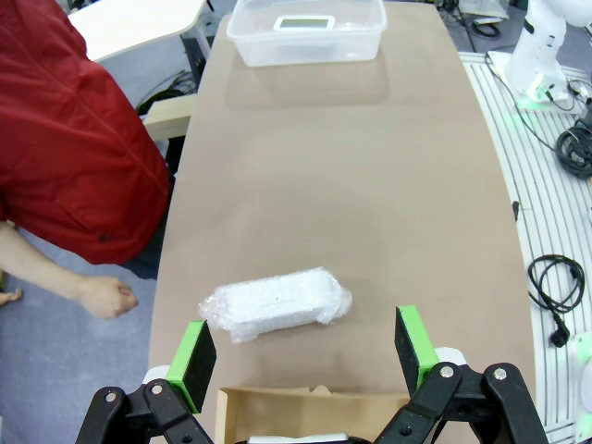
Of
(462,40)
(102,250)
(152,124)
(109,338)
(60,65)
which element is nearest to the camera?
(60,65)

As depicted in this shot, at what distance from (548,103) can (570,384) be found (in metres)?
0.73

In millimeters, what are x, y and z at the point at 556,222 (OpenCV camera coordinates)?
(582, -11, 606)

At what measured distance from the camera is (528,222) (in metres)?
0.61

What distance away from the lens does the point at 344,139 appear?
0.58m

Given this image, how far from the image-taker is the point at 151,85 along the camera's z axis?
210.6cm

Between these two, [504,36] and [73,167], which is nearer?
[73,167]

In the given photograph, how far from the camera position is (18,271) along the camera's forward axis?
1.449 ft

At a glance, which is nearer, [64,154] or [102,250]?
[64,154]

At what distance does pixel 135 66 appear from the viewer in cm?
224.1

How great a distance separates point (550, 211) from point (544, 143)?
171 mm

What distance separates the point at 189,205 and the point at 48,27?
41.7cm

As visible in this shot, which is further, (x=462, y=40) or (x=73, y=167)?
(x=462, y=40)

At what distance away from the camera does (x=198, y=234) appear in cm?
54.4

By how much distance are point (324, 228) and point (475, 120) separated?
0.37 m

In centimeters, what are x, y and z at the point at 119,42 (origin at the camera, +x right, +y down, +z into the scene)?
(-57.6, -59.3, 85.4)

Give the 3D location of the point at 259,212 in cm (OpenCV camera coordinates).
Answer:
(-6.5, -2.4, 54.7)

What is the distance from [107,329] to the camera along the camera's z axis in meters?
1.45

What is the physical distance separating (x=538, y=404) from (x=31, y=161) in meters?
1.01

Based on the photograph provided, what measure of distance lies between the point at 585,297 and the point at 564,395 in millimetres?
217

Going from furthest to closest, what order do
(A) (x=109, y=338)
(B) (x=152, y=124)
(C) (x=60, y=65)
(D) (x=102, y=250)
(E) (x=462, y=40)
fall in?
1. (E) (x=462, y=40)
2. (B) (x=152, y=124)
3. (A) (x=109, y=338)
4. (D) (x=102, y=250)
5. (C) (x=60, y=65)

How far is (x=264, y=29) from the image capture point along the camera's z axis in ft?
2.46

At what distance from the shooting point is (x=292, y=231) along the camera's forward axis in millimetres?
526
